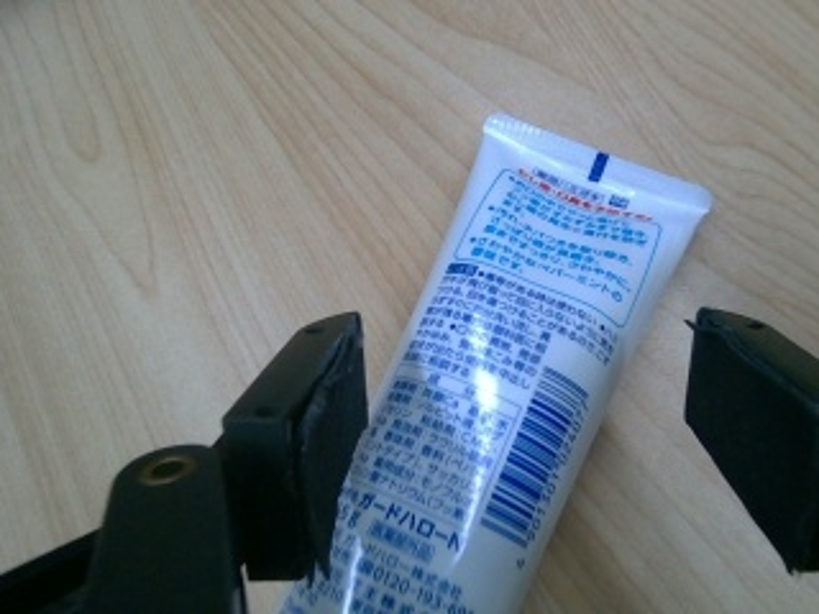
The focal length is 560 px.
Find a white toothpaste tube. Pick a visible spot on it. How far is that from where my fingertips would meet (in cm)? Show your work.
Where the fingertips would meet: at (526, 339), depth ≈ 11.2 cm
White toothpaste tube: at (577, 223), depth ≈ 13.5 cm
Ahead = object depth - fingertip depth = 13.5 - 11.2 = 2.3 cm
Right of the fingertips ≈ 1.4 cm
Down from the fingertips ≈ -2.7 cm
Total distance = √(ahead² + right² + down²) = √(2.3² + 1.4² + (-2.7)²) = 3.8 cm
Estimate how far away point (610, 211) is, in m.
0.140
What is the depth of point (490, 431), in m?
0.101
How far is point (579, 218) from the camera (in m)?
0.136
